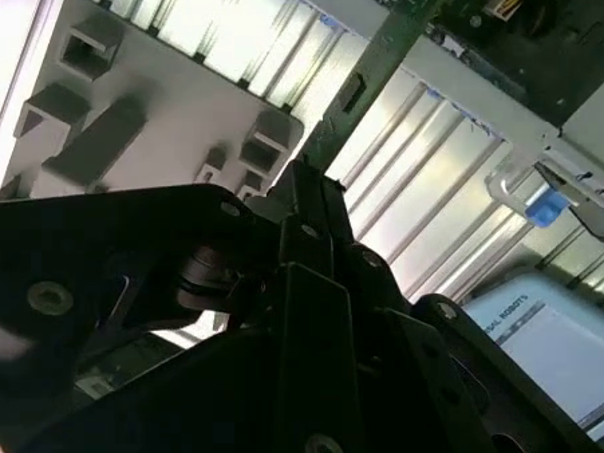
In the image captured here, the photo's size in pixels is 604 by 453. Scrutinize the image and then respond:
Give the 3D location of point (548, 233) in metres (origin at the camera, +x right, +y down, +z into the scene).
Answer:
(0.220, 0.007, 0.485)

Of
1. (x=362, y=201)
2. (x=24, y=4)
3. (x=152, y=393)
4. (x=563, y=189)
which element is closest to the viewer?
(x=152, y=393)

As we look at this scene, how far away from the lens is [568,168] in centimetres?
27.0

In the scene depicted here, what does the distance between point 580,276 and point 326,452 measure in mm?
512

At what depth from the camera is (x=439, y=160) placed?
451 millimetres

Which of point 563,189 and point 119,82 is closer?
point 563,189

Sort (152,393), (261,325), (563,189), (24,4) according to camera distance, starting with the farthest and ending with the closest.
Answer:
(24,4), (563,189), (261,325), (152,393)

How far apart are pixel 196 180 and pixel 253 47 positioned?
114mm

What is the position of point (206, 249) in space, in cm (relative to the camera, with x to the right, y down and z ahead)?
(-1.9, 0.5, 10.7)

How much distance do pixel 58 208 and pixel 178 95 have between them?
0.350 m

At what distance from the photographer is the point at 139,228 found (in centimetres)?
9.6

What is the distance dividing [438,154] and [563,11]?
0.154 meters

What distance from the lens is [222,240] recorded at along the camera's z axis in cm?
10.8

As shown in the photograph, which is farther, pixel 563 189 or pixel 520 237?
pixel 520 237

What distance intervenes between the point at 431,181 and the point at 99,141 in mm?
272

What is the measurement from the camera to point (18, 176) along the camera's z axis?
45.6 centimetres

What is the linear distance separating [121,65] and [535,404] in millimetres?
391

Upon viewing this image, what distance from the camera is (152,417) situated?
66 millimetres

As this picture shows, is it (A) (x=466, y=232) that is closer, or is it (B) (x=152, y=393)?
(B) (x=152, y=393)

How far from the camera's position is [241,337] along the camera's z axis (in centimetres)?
8.7

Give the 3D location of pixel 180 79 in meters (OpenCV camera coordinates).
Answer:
(-0.096, -0.116, 0.413)

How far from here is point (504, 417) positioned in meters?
0.106

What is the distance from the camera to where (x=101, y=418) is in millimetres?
63
